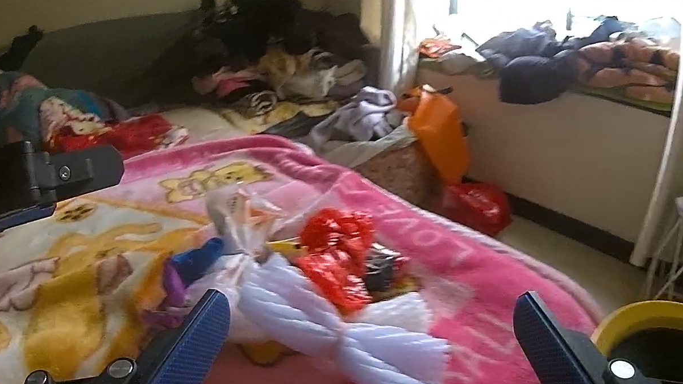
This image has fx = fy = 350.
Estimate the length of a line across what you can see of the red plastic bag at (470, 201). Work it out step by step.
Actual size: about 34.7 cm
Opposite edges: (443, 190), (511, 218)
Size in pixels = sqrt((511 - 443)^2 + (218 - 190)^2) = 74 px
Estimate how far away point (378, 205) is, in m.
0.488
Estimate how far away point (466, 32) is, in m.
1.988
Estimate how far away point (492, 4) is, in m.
2.063
